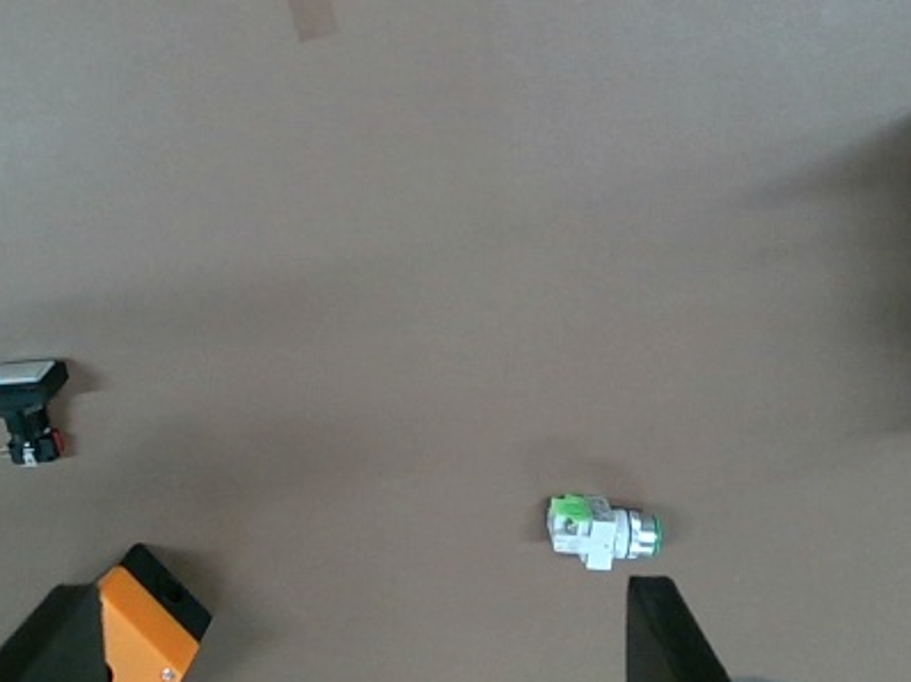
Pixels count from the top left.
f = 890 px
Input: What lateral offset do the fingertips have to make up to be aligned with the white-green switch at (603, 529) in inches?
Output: right 4.4
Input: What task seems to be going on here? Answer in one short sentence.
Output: A gripper seems to be getting ready to pick up small parts from a flat surface.
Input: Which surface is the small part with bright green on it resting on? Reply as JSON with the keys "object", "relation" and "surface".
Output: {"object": "small white and green part", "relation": "on", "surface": "plain brownish-grey surface"}
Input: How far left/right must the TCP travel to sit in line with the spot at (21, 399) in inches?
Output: left 8.8
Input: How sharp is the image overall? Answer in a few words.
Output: Slightly soft and grainy
